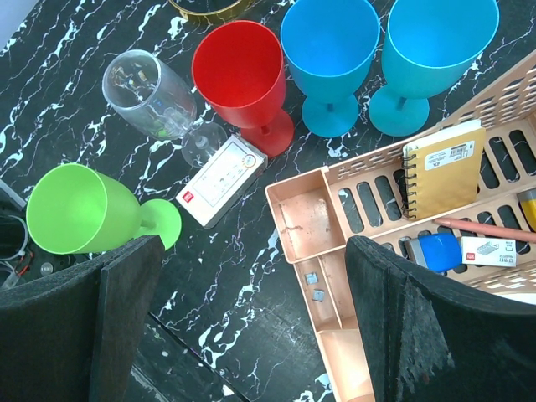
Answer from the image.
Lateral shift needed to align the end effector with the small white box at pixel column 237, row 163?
left 2.7 cm
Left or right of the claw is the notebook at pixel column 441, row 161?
right
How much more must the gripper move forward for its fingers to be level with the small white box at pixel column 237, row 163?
about 21.9 cm
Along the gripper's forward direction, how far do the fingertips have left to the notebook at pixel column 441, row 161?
about 16.3 cm
